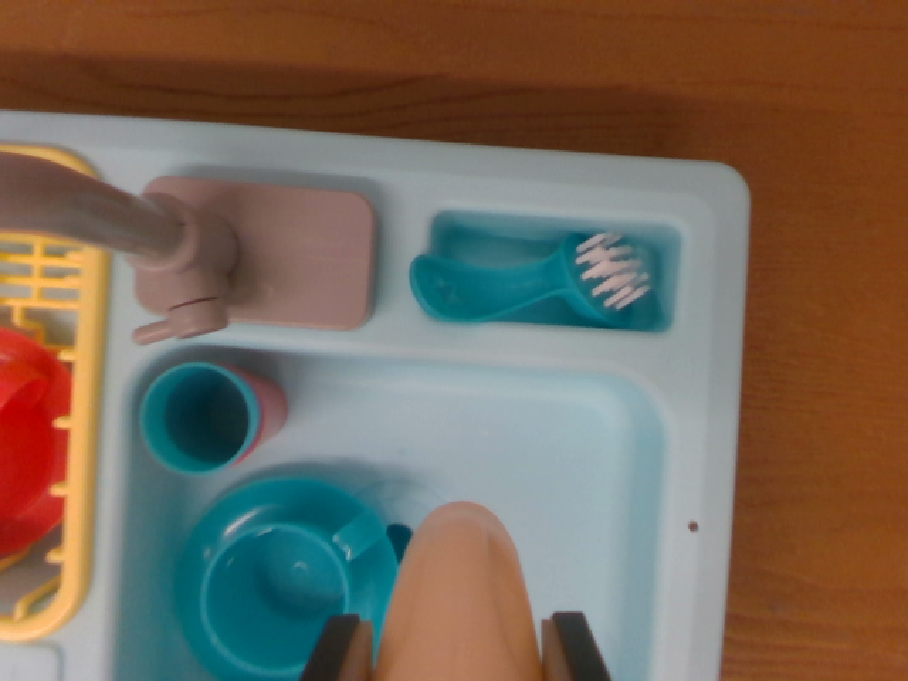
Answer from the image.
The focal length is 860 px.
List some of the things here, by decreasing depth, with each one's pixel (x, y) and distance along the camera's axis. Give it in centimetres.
light blue toy sink: [607, 458]; 38.1 cm
teal cup: [260, 578]; 37.5 cm
yellow dish rack: [39, 274]; 36.4 cm
red bowl: [34, 385]; 36.0 cm
teal cup: [196, 417]; 35.8 cm
teal scrub brush: [607, 280]; 32.8 cm
brown toy faucet: [190, 254]; 26.7 cm

